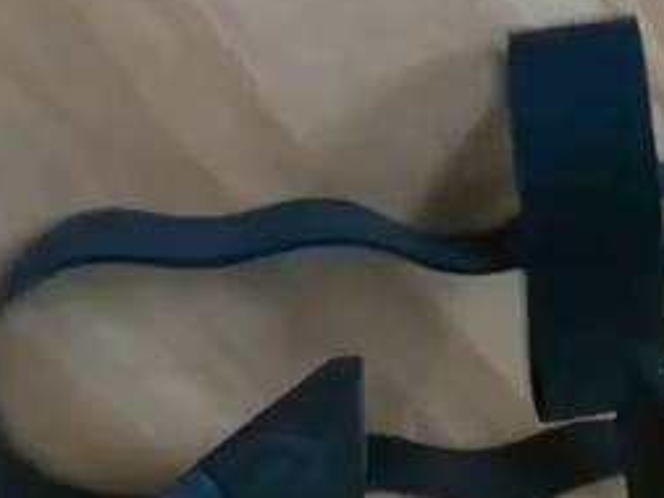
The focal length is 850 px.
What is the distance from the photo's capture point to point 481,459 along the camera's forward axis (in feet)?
0.48

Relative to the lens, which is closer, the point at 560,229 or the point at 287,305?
the point at 560,229

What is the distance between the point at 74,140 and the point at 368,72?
0.04m

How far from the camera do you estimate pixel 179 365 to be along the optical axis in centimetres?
13.6

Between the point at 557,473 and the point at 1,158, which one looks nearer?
the point at 1,158

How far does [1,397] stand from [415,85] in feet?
0.26

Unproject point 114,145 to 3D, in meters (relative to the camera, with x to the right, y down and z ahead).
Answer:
(-0.030, -0.015, 0.124)

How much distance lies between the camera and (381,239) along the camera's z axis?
0.13 m

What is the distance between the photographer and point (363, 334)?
0.14 m

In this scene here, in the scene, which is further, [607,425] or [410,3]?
[607,425]

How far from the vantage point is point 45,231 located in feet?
0.41

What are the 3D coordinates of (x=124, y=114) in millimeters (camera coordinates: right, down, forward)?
(-28, -19, 123)

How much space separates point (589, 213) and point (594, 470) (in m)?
0.05

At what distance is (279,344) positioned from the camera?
0.14m

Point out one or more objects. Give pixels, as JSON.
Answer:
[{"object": "thin black rubber band", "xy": [221, 242]}, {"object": "wider black band", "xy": [581, 203]}]

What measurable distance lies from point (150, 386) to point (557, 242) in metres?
0.07

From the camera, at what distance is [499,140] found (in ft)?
0.43

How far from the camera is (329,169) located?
13.0 centimetres
